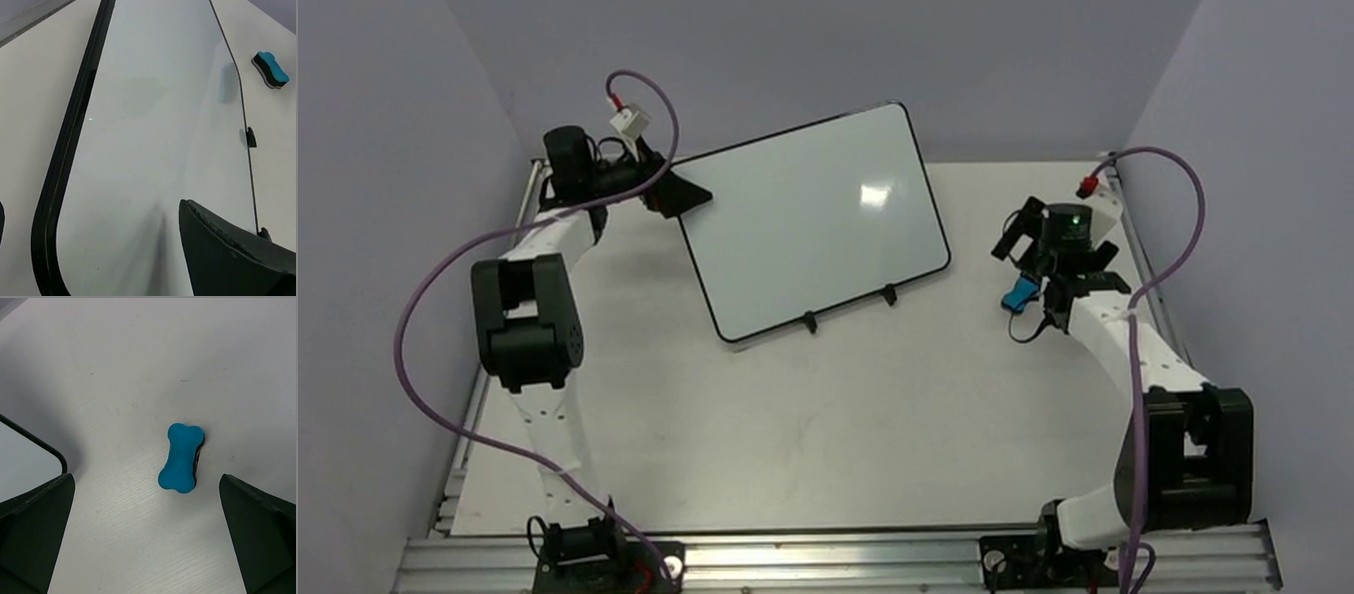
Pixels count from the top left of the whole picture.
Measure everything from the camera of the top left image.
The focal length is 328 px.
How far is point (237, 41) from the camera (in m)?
0.61
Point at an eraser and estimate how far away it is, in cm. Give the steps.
Pixel: (271, 69)
Edges: (258, 52), (281, 86)
Size in pixels = √((281 − 258)² + (86 − 52)²) = 41 px
True size ≈ 7.4 cm
Distance from the camera = focal length × true size ÷ size in pixels = 328 × 7.4 ÷ 41 = 59.2 cm
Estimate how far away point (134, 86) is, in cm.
17.0
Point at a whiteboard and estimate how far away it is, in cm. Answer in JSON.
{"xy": [163, 134], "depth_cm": 18.8}
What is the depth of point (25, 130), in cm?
34.2
